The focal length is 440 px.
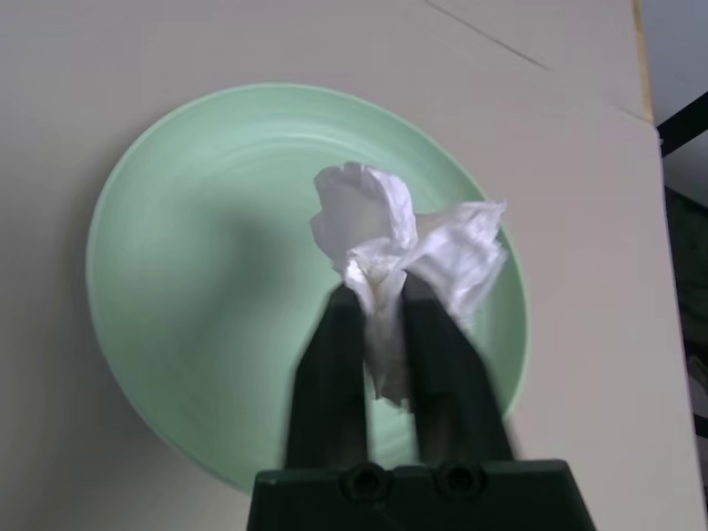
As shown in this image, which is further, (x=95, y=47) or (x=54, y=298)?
(x=95, y=47)

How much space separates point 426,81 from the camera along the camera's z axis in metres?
0.293

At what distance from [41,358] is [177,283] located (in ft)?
0.175

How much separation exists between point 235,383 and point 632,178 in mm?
327

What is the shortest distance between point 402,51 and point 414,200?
0.436ft

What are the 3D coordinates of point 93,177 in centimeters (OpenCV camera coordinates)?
(-11.1, -3.8, 18.8)

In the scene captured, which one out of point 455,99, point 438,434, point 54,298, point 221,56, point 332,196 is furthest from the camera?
point 455,99

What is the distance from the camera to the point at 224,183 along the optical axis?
200 mm

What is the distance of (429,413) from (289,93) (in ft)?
0.561

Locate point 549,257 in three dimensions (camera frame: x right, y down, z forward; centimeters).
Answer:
(12.3, -0.4, 26.3)

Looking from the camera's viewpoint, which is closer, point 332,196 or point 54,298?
point 332,196

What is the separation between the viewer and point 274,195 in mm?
209

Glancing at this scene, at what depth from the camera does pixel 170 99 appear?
8.58 inches

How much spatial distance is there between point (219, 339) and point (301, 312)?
0.121ft

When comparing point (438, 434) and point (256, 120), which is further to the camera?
point (256, 120)

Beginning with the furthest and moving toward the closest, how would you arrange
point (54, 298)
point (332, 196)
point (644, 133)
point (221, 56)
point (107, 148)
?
point (644, 133) → point (221, 56) → point (107, 148) → point (54, 298) → point (332, 196)

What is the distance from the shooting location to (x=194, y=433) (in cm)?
15.1

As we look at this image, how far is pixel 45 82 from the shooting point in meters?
0.199

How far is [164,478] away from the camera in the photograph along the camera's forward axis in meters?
0.152

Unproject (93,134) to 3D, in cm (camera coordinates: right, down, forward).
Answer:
(-11.6, -5.9, 19.6)

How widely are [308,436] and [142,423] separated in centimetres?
10.9

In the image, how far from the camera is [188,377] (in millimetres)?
164

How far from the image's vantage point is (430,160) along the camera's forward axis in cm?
22.9
